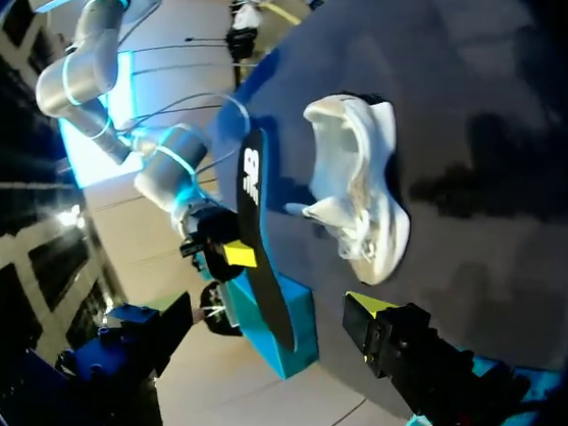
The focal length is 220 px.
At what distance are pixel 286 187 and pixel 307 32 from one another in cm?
38.3

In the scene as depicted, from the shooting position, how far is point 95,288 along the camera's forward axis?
13.129ft

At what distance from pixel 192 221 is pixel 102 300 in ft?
22.100

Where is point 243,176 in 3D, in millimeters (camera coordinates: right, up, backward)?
(-44, 39, -228)

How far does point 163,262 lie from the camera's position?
7.280ft

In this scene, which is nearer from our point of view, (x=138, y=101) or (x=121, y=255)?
(x=138, y=101)

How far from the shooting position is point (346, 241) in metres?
0.286

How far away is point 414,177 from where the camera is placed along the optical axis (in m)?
0.263

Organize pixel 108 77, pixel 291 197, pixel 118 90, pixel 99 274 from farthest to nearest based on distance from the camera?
1. pixel 99 274
2. pixel 118 90
3. pixel 291 197
4. pixel 108 77

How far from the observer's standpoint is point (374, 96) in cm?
27.5

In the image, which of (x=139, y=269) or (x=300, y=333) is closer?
(x=300, y=333)

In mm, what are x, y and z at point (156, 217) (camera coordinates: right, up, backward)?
(-1366, -49, -2033)

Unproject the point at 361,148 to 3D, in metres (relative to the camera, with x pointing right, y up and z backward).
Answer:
(0.090, 0.074, -0.230)

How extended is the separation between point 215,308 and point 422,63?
83.41 inches

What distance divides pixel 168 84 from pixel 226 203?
169.3 cm

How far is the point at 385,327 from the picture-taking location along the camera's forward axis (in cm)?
6.5

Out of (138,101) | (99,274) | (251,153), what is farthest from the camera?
(99,274)

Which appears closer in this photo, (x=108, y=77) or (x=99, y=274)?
(x=108, y=77)

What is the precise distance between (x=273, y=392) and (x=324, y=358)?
157.1 cm

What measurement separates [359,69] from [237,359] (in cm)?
266.3

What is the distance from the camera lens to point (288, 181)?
1.763ft

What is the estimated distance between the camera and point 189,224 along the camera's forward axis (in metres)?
0.351

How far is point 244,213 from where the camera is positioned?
0.754 ft
